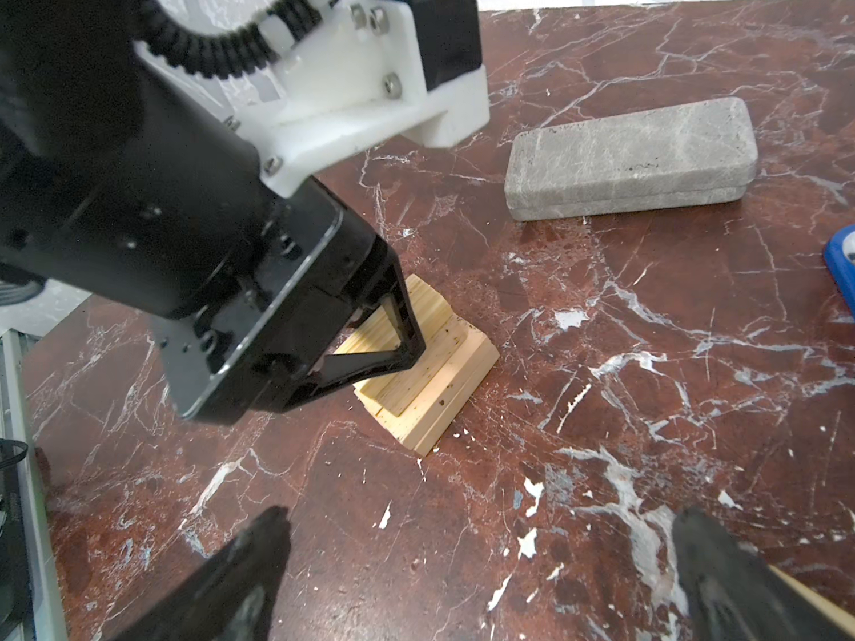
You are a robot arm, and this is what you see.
the grey slab at (675, 156) width (real): 7.0 cm
